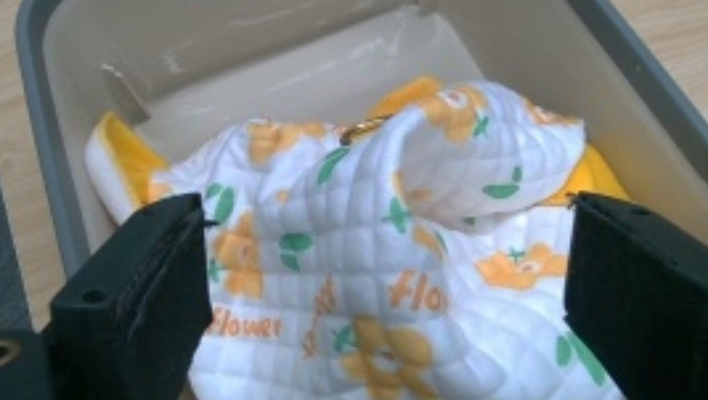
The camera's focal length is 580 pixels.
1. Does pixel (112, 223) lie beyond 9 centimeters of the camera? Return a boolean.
True
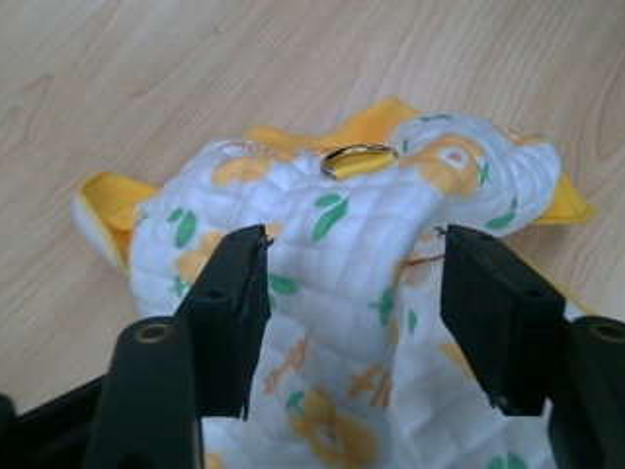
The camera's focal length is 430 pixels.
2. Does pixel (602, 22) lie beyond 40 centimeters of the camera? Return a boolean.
False
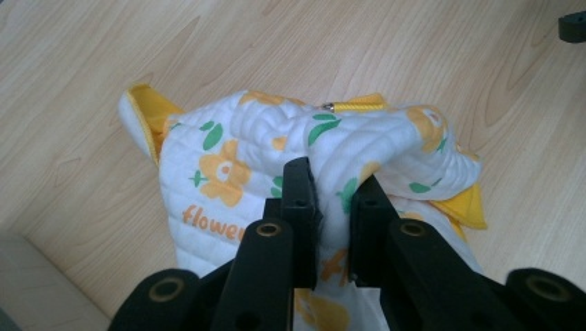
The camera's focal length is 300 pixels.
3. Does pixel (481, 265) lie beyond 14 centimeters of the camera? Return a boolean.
True
